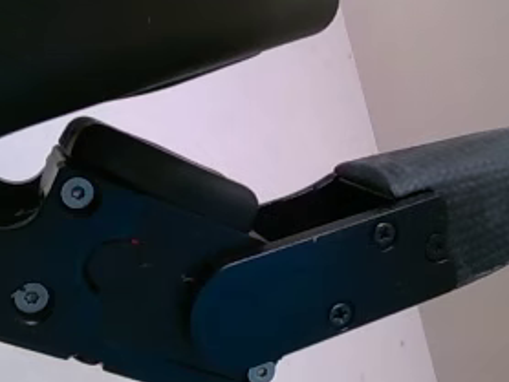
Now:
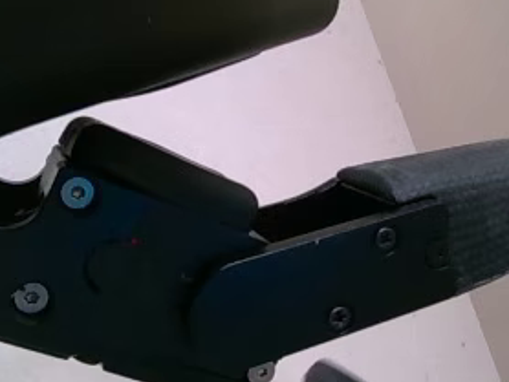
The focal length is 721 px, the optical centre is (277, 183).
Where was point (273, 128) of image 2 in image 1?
[231, 130]
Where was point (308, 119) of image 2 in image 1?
[269, 118]
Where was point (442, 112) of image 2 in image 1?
[407, 111]
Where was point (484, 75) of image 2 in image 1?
[452, 79]
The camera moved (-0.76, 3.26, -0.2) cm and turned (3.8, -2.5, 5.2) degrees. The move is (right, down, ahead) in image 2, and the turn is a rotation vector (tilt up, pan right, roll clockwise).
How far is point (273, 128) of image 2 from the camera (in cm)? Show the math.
Same point in image 1: (231, 130)
Lens distortion: small
Corrected for the turn = (231, 130) rotated by (-3.8, 2.5, -5.2) degrees = (260, 181)
Parallax in y = 181 − 128 = 53 px
Pixels from centre = 181 − 183 = -2 px
Depth = (focal length × move down − pixels from centre × move ahead) ÷ parallax = (721 × 3.26 − (-2) × (-0.2)) ÷ 53 = (2350.46 − 0.4) ÷ 53 = 2350.06 ÷ 53 = 44.3 cm
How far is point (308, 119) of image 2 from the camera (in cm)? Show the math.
Same point in image 1: (269, 118)
Lens distortion: small
Corrected for the turn = (269, 118) rotated by (-3.8, 2.5, -5.2) degrees = (297, 165)
Parallax in y = 165 − 119 = 46 px
Pixels from centre = 165 − 183 = -18 px
Depth = (focal length × move down − pixels from centre × move ahead) ÷ parallax = (721 × 3.26 − (-18) × (-0.2)) ÷ 46 = (2350.46 − 3.6) ÷ 46 = 2346.86 ÷ 46 = 51.0 cm
